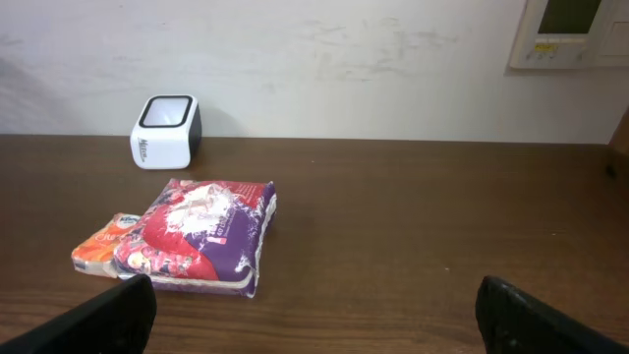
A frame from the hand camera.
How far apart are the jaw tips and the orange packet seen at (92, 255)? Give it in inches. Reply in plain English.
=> The gap from the gripper tips to the orange packet seen at (92, 255) is around 12.1 in.
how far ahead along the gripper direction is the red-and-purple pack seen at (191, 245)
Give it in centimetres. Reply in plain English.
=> Measured along the approach axis, the fingertips are short of the red-and-purple pack seen at (191, 245) by 15.2 cm.
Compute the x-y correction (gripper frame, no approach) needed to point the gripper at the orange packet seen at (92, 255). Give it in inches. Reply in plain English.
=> In the end effector's frame, pointing the fingers straight at the orange packet seen at (92, 255) calls for a shift of 8.5 in left and 5.0 in down.
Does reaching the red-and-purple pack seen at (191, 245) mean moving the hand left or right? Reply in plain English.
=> The red-and-purple pack seen at (191, 245) is positioned to the gripper's left.
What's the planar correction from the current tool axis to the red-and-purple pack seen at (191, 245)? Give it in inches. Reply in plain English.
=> Aligning the claw with the red-and-purple pack seen at (191, 245) in the gripper's frame takes 4.1 in left and 3.8 in down.
